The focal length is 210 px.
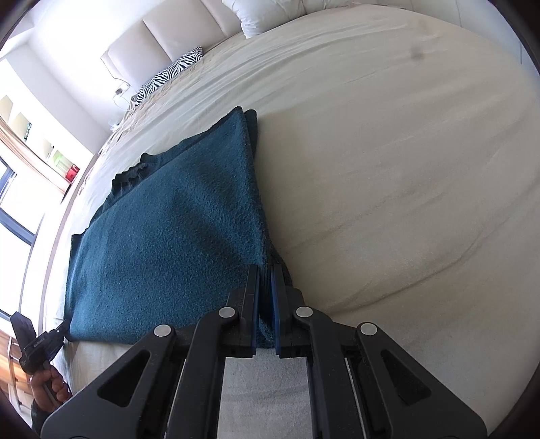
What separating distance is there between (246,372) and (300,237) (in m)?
0.10

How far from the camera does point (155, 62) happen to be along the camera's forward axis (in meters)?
1.15

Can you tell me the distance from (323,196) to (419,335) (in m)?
0.11

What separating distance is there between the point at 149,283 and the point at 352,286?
6.83 inches

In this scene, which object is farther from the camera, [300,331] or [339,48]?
[339,48]

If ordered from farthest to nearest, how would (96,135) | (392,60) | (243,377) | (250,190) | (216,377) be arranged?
(96,135), (392,60), (250,190), (243,377), (216,377)

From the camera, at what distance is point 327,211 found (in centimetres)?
14.0

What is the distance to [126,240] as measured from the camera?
0.21m

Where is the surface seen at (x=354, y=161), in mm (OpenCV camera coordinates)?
(69, -44, 150)

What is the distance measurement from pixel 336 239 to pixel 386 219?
0.120 ft

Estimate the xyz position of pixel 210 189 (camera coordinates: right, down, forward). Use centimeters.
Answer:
(-5.3, -2.6, 19.2)

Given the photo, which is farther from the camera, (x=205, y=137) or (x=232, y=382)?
(x=205, y=137)

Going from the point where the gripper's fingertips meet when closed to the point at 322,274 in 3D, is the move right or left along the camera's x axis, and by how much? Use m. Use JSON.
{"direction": "right", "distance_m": 0.033}

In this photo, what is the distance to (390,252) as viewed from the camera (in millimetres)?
109

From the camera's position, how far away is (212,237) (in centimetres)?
16.1

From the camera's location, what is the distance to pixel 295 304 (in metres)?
0.08

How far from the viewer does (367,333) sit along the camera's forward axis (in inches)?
2.45

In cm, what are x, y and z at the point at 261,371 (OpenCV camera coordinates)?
(-0.3, 9.3, 10.1)

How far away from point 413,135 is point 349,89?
10.9 centimetres

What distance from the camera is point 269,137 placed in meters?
0.21

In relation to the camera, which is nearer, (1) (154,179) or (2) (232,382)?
(2) (232,382)

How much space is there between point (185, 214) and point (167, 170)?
10.8 cm

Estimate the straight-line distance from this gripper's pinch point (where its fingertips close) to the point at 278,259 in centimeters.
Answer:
1.2

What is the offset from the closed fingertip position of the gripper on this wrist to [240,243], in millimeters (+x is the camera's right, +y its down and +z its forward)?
(-20, -17, 21)

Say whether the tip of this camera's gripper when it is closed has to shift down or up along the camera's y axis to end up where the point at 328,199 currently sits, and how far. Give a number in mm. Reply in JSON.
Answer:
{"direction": "up", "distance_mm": 49}

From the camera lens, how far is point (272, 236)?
149 mm

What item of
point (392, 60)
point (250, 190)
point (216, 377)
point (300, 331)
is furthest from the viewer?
point (392, 60)
